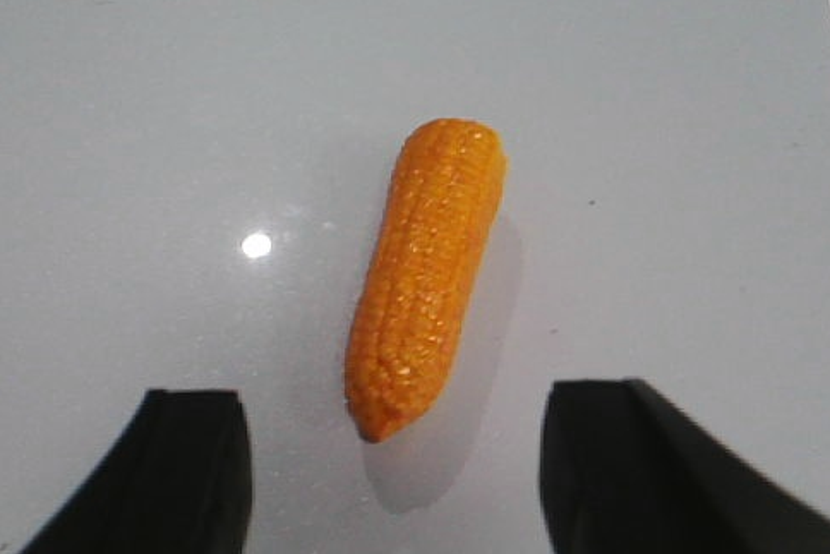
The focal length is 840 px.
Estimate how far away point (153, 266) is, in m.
0.355
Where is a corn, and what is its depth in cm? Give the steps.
Pixel: (448, 170)
Opposite edges: (373, 439), (465, 120)
Apparent span = √((465 − 373)² + (439 − 120)²) = 332 px
Actual span ≈ 13.0 cm
Distance from the camera = focal length × actual span ÷ apparent span = 840 × 13.0 ÷ 332 = 32.9 cm
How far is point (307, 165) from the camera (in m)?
0.383
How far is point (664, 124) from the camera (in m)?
0.391
